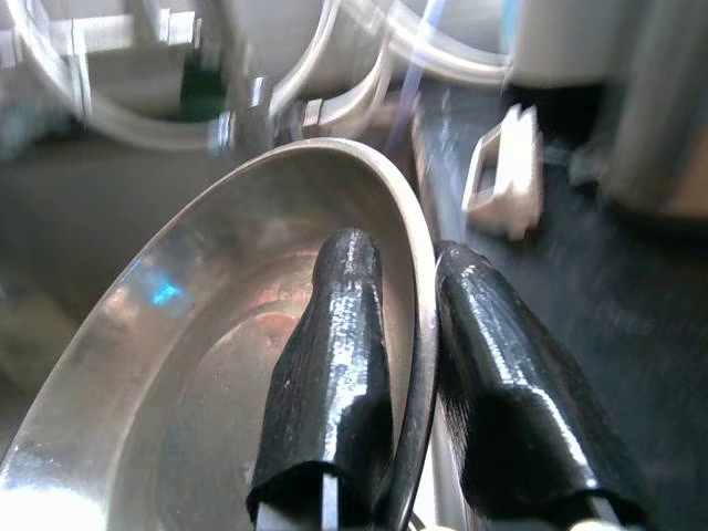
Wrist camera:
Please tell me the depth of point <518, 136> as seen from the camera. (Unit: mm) 245 millimeters
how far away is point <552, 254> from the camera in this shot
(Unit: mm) 202 millimeters
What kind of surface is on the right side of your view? A dark countertop
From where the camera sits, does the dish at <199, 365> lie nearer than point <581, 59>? yep
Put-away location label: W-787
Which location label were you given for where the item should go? The label I was given is W-787.
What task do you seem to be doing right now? I seem to be gripping a metal bowl by its rim to move it.
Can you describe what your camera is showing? Two shiny black gripper fingers hold the rim of a metal bowl, with a dark surface, a small white object and blurry curved pale shapes behind it.
